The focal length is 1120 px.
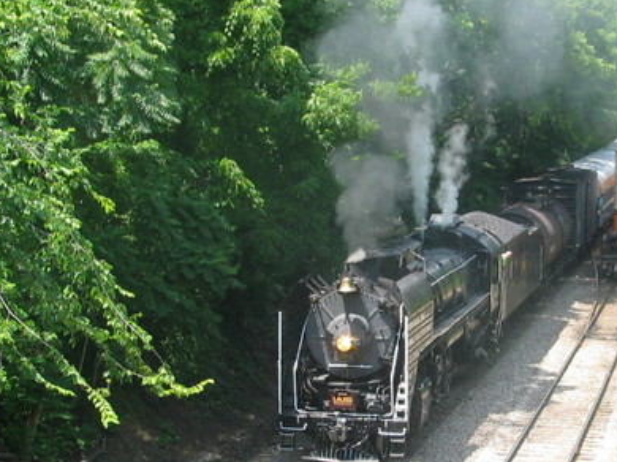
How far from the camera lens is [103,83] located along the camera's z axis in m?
15.9

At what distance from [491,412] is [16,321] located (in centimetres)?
1338

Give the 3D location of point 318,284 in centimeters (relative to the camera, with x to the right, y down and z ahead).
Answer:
(17, 88, 1861)

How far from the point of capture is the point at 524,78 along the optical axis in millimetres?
35027

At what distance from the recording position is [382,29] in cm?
2345

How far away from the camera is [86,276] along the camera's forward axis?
31.8 ft

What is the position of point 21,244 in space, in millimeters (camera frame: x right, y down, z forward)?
(-2440, 128, 9934)

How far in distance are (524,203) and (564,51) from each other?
7.73 meters

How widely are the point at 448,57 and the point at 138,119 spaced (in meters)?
14.7

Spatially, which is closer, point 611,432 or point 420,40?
point 611,432

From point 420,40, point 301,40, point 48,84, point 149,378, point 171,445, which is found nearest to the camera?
point 149,378

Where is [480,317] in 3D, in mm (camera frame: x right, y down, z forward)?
(3516, 1761, 22695)

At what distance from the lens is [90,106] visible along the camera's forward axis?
16215mm

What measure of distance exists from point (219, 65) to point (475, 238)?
664 cm

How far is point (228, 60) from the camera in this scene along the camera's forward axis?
1972cm

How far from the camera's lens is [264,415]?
68.8 feet

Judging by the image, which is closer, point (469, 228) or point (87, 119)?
point (87, 119)

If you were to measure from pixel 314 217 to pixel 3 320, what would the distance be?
1194 cm

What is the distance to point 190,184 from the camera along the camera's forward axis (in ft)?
62.4

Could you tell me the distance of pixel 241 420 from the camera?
67.4 ft

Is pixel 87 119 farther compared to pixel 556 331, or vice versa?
pixel 556 331

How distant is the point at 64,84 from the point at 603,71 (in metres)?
25.7

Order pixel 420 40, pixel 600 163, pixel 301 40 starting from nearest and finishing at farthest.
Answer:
pixel 301 40
pixel 420 40
pixel 600 163
